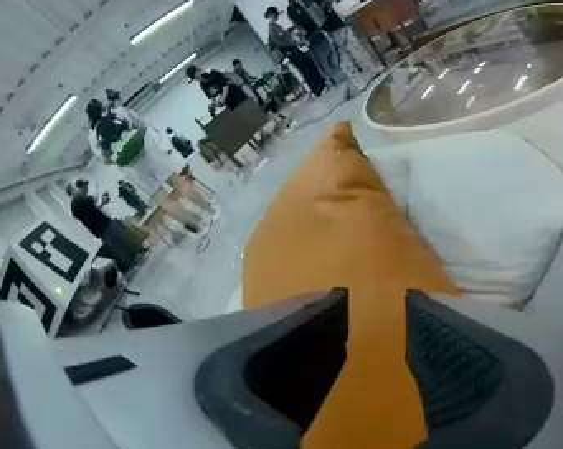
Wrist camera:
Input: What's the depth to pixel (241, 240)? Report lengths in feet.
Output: I'd say 6.0 feet.
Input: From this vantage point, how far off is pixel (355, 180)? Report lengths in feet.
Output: About 1.1 feet from the camera.
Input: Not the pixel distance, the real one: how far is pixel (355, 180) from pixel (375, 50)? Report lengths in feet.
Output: Just about 9.3 feet.
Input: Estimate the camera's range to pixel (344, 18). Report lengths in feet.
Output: The camera is 6.2 feet from pixel (344, 18).
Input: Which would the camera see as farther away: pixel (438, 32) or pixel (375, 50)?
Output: The more distant is pixel (375, 50).
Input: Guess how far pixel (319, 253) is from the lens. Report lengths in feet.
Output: It's about 1.0 feet away.
